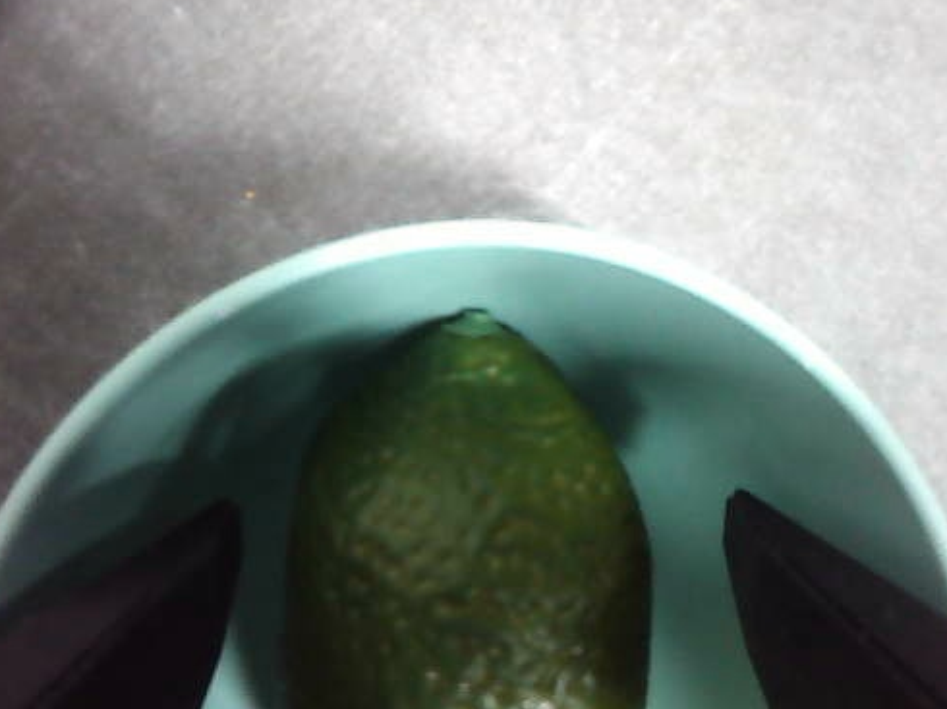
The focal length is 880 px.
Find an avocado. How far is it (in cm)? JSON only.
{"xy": [468, 565], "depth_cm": 10.0}
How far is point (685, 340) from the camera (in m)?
0.117
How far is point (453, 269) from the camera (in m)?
0.109
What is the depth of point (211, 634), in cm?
11.1
